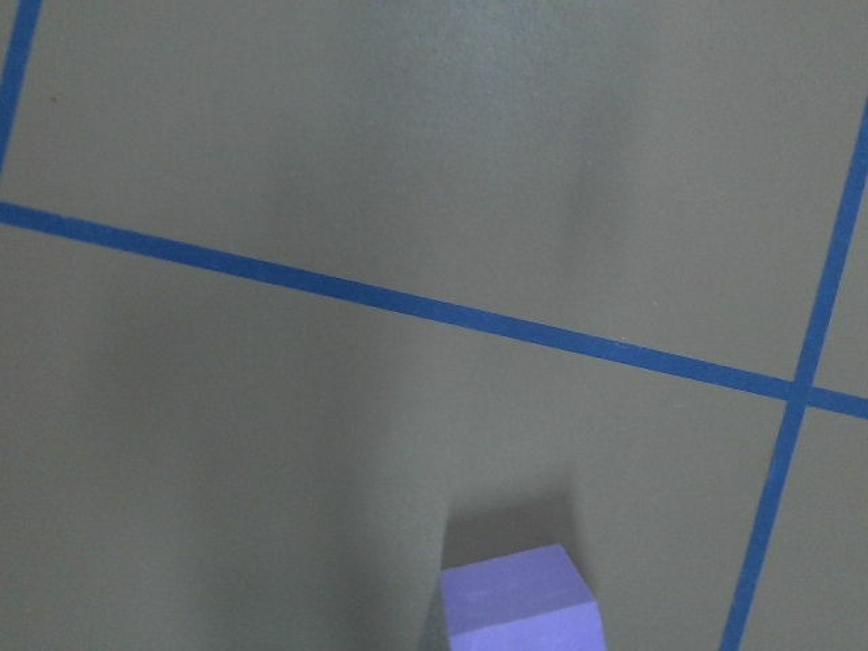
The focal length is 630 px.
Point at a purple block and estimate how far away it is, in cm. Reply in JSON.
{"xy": [525, 600], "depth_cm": 26.2}
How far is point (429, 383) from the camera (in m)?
0.302
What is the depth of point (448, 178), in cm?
29.7
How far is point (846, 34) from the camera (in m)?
0.304
